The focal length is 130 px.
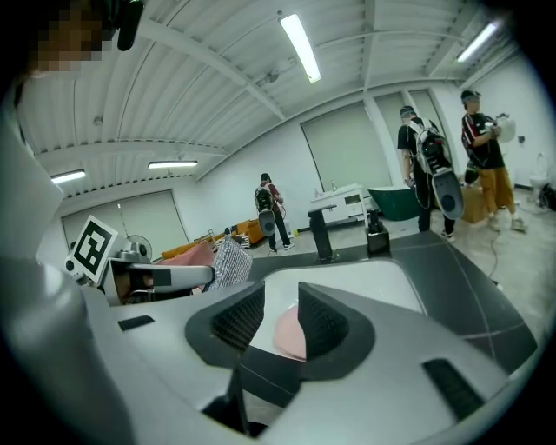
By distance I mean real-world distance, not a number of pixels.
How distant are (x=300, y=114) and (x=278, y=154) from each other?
110.3cm

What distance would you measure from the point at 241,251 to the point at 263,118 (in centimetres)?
331.9

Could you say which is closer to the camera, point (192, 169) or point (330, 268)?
point (330, 268)

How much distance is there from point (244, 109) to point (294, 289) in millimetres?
2942

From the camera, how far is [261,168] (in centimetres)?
327.1

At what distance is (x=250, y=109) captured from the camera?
2073 millimetres

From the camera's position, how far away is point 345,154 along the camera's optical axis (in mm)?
2513

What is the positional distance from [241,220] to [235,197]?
0.703 meters

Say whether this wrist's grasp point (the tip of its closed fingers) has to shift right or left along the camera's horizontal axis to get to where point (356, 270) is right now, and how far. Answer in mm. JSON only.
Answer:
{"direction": "right", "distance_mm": 248}

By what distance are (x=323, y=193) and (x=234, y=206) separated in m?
2.582

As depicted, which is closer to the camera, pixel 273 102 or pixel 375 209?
pixel 375 209

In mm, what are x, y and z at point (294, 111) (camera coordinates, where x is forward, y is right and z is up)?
(2388, 355, 2380)

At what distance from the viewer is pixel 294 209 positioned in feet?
10.530

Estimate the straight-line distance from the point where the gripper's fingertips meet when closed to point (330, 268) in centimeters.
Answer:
35.9

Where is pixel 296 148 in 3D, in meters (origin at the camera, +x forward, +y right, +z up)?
(2.838, 0.420, 1.689)

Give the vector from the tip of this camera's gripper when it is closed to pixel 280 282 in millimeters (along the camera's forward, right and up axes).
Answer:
(366, 12, -186)

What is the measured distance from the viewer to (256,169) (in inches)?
131.40

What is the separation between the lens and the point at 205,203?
438.0cm

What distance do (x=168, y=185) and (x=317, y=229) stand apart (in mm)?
4828

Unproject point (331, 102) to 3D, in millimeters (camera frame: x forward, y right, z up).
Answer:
(2244, 1184, 2659)

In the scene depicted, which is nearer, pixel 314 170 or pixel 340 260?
pixel 340 260

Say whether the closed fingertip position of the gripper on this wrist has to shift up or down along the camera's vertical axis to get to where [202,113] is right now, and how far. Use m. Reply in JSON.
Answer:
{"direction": "up", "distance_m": 1.890}

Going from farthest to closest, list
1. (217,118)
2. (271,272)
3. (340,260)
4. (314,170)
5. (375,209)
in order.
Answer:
(314,170) > (217,118) > (271,272) > (340,260) > (375,209)

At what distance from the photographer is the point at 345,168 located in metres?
2.592

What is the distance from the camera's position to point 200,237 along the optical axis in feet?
13.474

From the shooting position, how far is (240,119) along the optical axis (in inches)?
90.45

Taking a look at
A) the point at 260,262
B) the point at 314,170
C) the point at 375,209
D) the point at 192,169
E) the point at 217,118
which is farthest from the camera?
the point at 192,169
